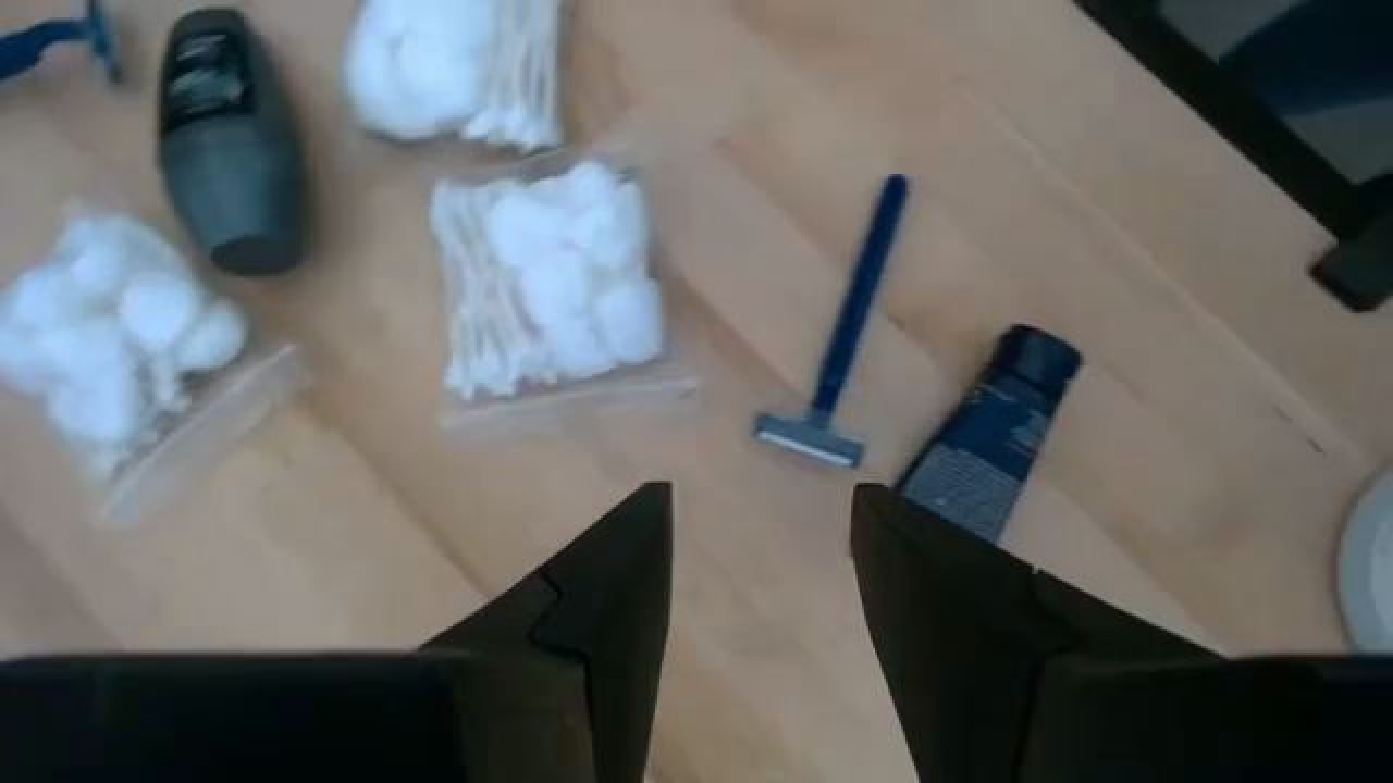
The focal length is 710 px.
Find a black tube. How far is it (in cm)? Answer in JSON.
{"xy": [984, 420], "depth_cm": 24.7}
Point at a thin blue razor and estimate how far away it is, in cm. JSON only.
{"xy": [847, 327], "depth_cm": 26.5}
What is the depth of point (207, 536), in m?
0.266
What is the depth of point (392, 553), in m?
0.265
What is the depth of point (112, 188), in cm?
28.1
